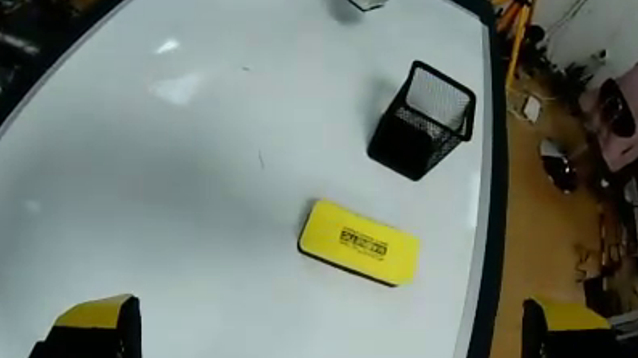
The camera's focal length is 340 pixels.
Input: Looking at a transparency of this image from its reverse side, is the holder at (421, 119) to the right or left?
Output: Left
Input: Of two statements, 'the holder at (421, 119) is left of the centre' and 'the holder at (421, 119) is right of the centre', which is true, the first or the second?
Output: The second
